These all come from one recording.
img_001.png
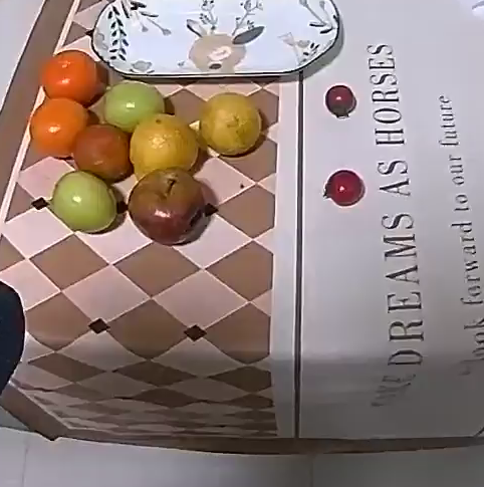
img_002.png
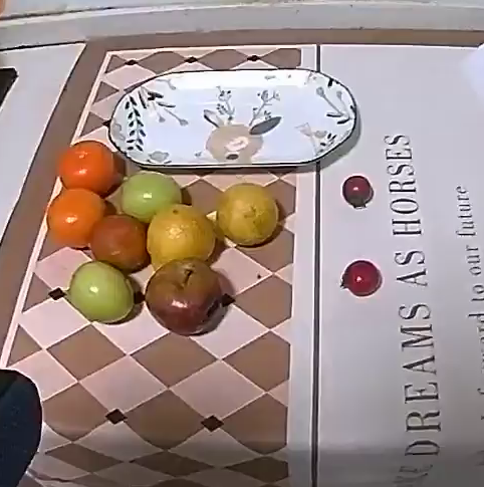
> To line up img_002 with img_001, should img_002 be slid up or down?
Up.
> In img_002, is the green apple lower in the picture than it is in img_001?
Yes.
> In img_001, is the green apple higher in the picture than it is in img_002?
Yes.
